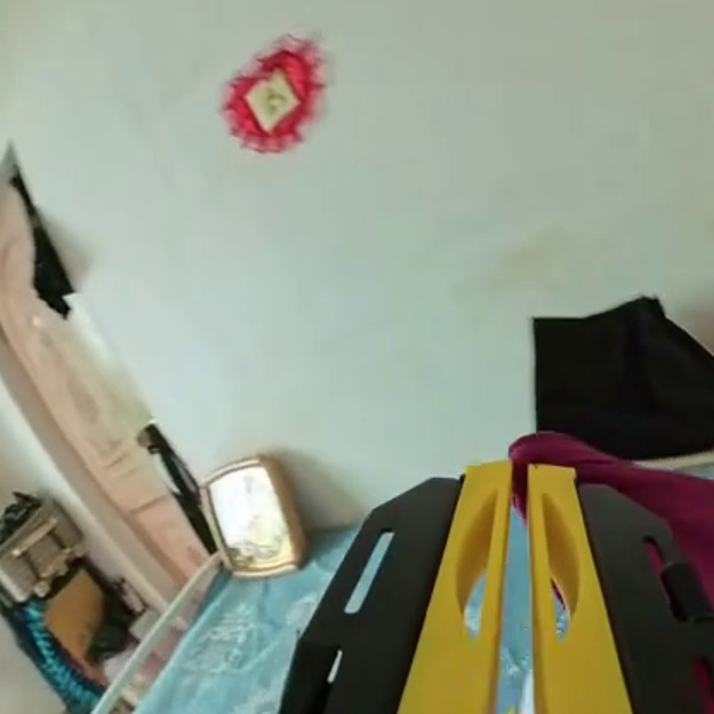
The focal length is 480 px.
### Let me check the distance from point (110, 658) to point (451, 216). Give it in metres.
about 2.90 m

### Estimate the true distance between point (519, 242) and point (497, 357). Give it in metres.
about 0.30 m

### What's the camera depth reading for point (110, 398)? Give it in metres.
about 2.04 m

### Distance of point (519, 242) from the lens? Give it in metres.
about 1.15 m

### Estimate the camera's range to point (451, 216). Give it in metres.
about 1.19 m

